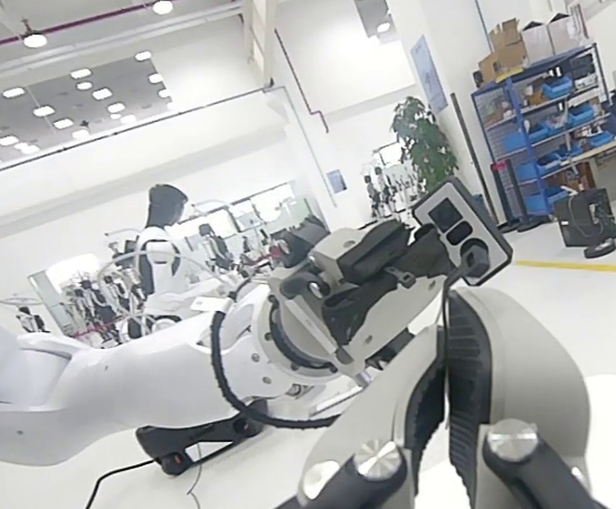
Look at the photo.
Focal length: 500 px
The range offset of the spot at <339, 184> beyond the spot at <506, 200> is 2.2 m.
The distance between the lens and the spot at <208, 5> is 7.7 m.
The spot at <330, 11> appears at a camera distance of 7.1 m.
Measured point to point, the spot at <330, 11> and the spot at <506, 200> are 3.8 m apart.
distance from the spot at <240, 41> to the spot at <528, 62> is roughly 4.3 m
